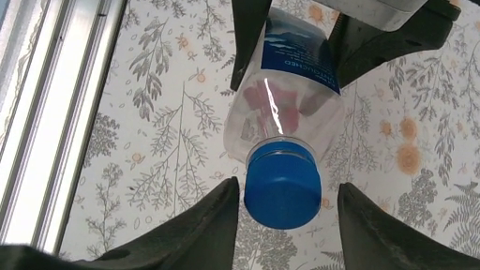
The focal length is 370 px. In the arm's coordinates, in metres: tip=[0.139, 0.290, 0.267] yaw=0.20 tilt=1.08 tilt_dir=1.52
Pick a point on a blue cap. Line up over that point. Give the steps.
Blue cap: pixel (283, 186)
Where the gripper would land: (288, 190)
Error right in the picture ≈ -0.006 m
Error up in the picture ≈ 0.001 m
Picture right, in the arm's axes = (cos(yaw), sin(yaw)) = (cos(0.20), sin(0.20)) = (0.980, 0.199)
Picture up, in the arm's axes = (-sin(yaw), cos(yaw)) = (-0.199, 0.980)
Move = error right × picture right + error up × picture up = -0.006 × (0.980, 0.199) + 0.001 × (-0.199, 0.980) = (-0.006, 0.000) m
New position = tip + move = (0.139, 0.290) + (-0.006, 0.000) = (0.133, 0.290) m
Distance to move = √((-0.006)² + 0.000²) = 0.006 m
Already lined up (within 0.02 m)? 0.006 < 0.02, so yes
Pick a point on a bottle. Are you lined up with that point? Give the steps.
Bottle: pixel (287, 115)
Where the gripper would land: (288, 190)
Error right in the picture ≈ 0.002 m
Error up in the picture ≈ 0.032 m
Picture right, in the arm's axes = (cos(yaw), sin(yaw)) = (cos(0.20), sin(0.20)) = (0.980, 0.199)
Picture up, in the arm's axes = (-sin(yaw), cos(yaw)) = (-0.199, 0.980)
Move = error right × picture right + error up × picture up = 0.002 × (0.980, 0.199) + 0.032 × (-0.199, 0.980) = (-0.004, 0.032) m
New position = tip + move = (0.139, 0.290) + (-0.004, 0.032) = (0.135, 0.322) m
Distance to move = √((-0.004)² + 0.032²) = 0.032 m
Lined up (within 0.02 m)? 0.032 ≥ 0.02, so no
